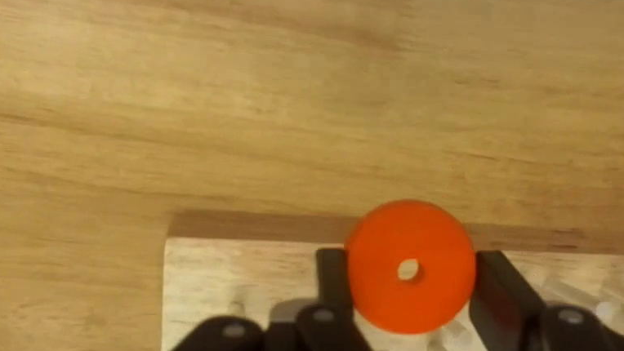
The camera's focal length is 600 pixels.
Query: Please report the distance between the lens and the wooden peg rack seen at column 265, row 274. Give it in cm. No need to be exact. Leave out the unit.
Result: 22
Query: From where the camera stands, is the spot at pixel column 416, row 210 or the spot at pixel column 394, row 99 closer?
Result: spot at pixel column 416, row 210
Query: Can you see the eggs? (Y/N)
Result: N
Query: what depth is the spot at pixel column 367, row 157 at
Give it in cm. No need to be exact. Leave out the unit.
Result: 24
